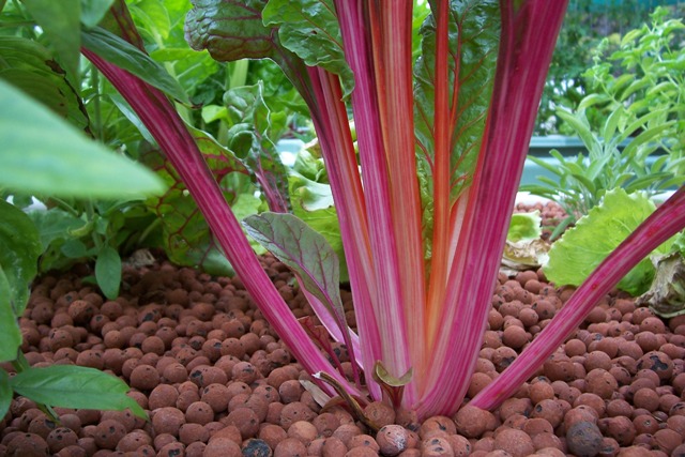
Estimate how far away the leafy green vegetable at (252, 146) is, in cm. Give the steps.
Edge pixels: (239, 86), (272, 210)
Actual size: about 9.6 cm
Size in pixels = sqrt((272 - 239)^2 + (210 - 86)^2) = 128 px
Focal length: about 650 px
Distance = focal length * actual size / size in pixels = 650 * 9.6 / 128 = 48.8 cm
